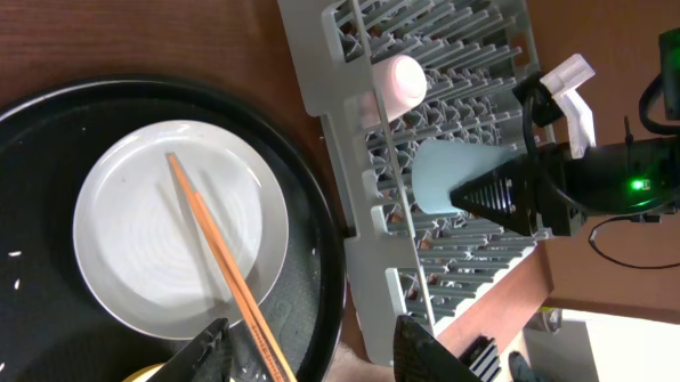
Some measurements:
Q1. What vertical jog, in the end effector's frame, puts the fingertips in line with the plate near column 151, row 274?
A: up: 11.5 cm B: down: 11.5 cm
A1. B

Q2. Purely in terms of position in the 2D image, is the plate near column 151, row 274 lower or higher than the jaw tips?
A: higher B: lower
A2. A

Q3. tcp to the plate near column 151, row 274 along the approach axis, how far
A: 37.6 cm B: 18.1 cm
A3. B

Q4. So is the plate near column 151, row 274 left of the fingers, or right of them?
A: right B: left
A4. B

